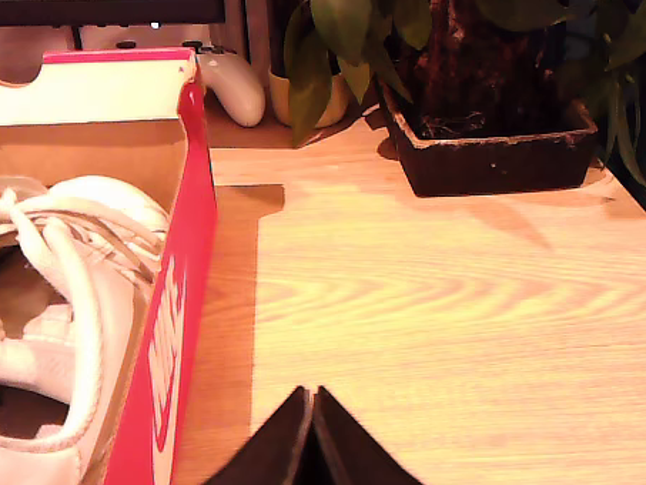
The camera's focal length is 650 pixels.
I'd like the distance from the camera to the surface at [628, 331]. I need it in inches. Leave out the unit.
12.9
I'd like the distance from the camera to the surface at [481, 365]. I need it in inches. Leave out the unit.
12.2
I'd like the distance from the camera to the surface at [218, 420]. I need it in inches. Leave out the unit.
11.2
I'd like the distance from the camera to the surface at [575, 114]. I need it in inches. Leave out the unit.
17.8
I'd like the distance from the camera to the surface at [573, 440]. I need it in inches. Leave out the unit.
10.7
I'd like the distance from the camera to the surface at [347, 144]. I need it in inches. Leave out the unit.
20.3
